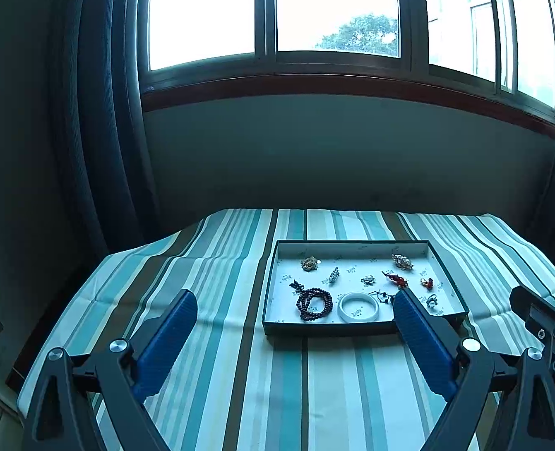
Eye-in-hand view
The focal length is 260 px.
depth of the surface at 417,400 = 234mm
closer to viewer the surface at 165,333 vs the surface at 88,252 = the surface at 165,333
depth reading for the surface at 429,104 = 718mm
